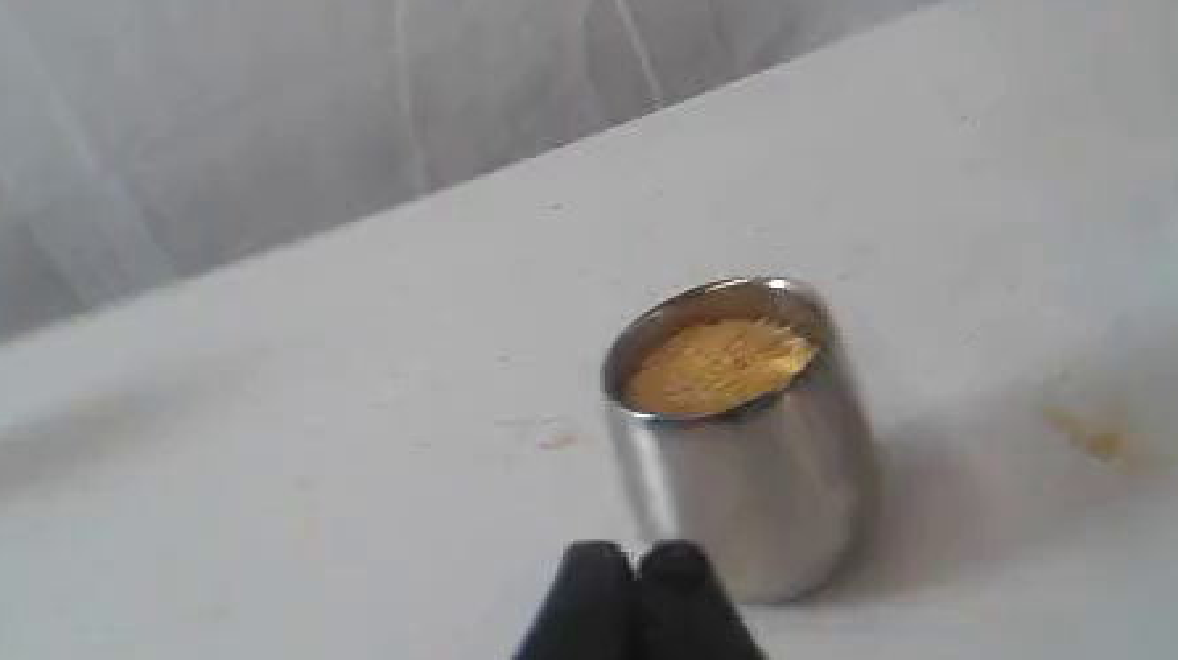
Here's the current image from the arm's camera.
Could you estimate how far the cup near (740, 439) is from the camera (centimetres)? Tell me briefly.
The cup near (740, 439) sits 33.0 centimetres from the camera.
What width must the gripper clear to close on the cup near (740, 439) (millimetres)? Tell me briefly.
The width of the cup near (740, 439) is 67 millimetres.
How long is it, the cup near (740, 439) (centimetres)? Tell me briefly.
The estimated length of the cup near (740, 439) is 9.6 centimetres.
